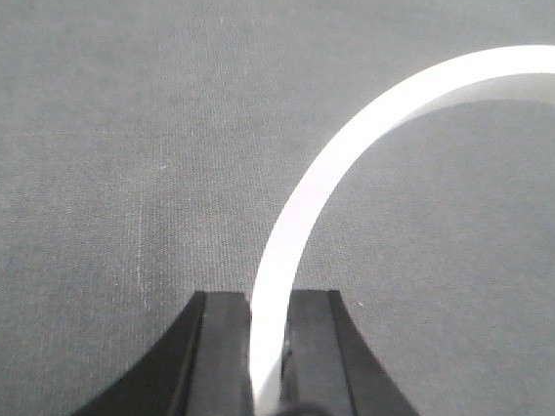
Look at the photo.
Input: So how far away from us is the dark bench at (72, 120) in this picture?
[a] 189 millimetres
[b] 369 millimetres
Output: b
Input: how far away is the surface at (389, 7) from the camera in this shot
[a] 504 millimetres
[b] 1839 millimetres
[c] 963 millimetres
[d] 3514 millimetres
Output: a
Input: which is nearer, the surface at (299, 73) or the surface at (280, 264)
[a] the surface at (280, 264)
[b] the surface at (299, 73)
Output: a
